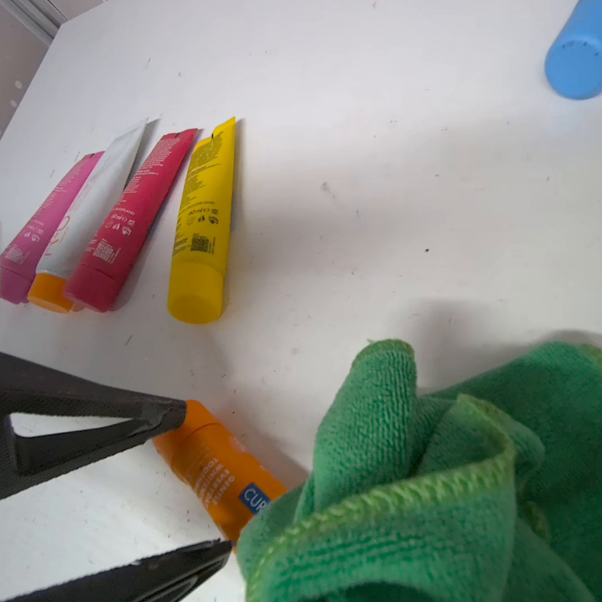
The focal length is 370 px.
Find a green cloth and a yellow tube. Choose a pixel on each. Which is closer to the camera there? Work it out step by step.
Green cloth: at (412, 546), depth ≈ 6.0 cm
Yellow tube: at (204, 219), depth ≈ 20.6 cm
Comparison: 6.0 < 20.6
Answer: green cloth
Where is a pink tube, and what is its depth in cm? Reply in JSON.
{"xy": [18, 260], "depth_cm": 30.3}
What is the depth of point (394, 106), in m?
0.18
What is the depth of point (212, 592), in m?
0.17
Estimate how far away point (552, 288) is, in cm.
13.5
